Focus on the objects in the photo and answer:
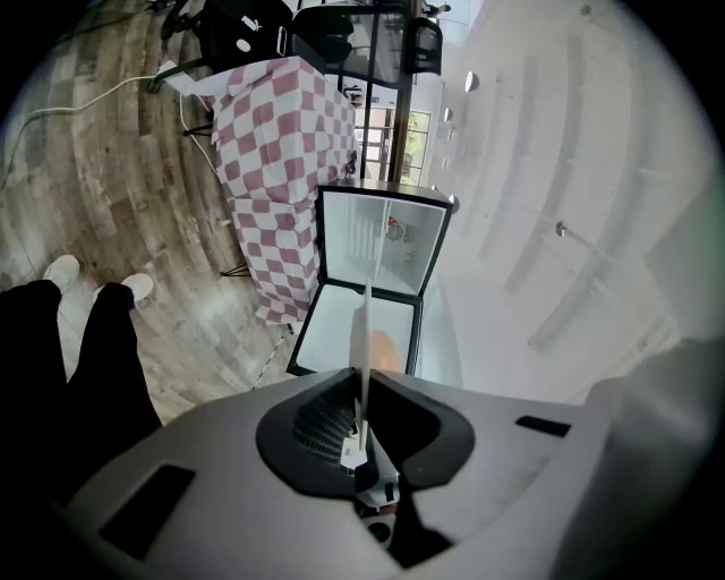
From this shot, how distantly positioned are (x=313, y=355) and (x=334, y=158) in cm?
80.6

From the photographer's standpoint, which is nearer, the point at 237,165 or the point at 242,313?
the point at 237,165

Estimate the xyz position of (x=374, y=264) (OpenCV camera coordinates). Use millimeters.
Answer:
(64, -123, 865)

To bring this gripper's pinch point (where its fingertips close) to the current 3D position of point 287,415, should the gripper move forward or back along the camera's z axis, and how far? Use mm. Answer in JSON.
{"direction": "back", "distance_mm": 55}

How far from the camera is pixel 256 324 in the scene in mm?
1399

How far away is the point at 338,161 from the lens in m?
0.66

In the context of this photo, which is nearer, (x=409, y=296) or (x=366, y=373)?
(x=366, y=373)

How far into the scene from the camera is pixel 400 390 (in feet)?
0.26

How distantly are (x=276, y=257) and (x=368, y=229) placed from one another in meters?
0.44

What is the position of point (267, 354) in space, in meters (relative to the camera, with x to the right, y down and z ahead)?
(-1.009, 0.706, 1.636)

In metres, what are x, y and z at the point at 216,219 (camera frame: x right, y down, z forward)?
(-0.878, -0.420, 0.810)

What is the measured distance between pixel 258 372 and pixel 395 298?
1.66 m

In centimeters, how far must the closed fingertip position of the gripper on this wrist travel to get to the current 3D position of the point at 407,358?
54.1

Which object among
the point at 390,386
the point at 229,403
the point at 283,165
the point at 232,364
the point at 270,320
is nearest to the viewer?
the point at 229,403

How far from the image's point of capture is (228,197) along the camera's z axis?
51.5 cm

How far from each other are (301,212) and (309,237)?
0.361 ft

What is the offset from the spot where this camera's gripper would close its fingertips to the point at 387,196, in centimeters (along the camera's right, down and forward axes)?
(7.5, -34.9, 39.6)

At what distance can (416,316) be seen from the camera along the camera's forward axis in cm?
65.6

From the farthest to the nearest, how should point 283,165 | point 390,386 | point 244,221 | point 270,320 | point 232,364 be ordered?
point 232,364, point 270,320, point 244,221, point 283,165, point 390,386

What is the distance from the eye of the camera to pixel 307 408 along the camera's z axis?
6.4 centimetres

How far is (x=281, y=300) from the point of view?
810 mm

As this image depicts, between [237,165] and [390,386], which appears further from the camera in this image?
[237,165]

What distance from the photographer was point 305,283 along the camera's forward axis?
0.69 meters

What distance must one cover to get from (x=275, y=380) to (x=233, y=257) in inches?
61.89

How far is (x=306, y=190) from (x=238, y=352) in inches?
55.11

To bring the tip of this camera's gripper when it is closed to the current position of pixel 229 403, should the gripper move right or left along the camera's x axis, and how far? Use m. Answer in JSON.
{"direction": "left", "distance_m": 0.066}

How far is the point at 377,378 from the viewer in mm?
94
